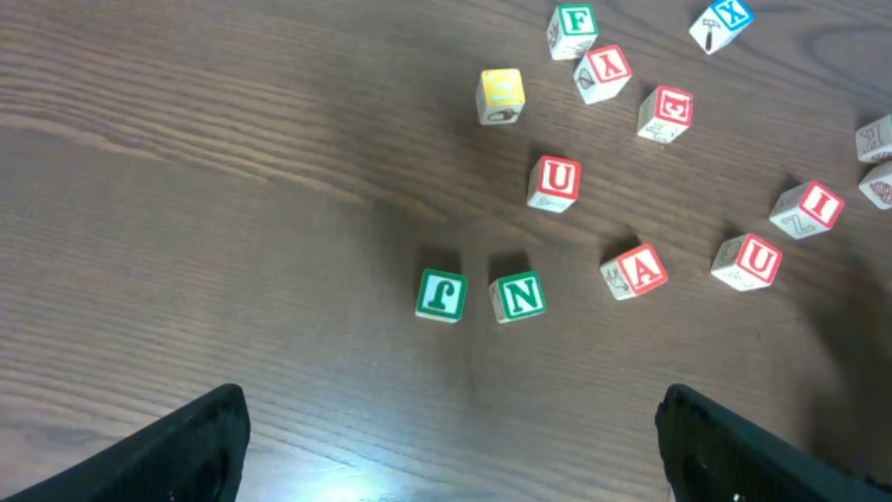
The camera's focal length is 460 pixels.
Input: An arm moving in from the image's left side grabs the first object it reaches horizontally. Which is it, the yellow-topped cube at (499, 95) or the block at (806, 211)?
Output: The yellow-topped cube
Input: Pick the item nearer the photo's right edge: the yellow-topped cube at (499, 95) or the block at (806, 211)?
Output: The block
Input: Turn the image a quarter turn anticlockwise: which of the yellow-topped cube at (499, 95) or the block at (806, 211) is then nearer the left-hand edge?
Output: The yellow-topped cube
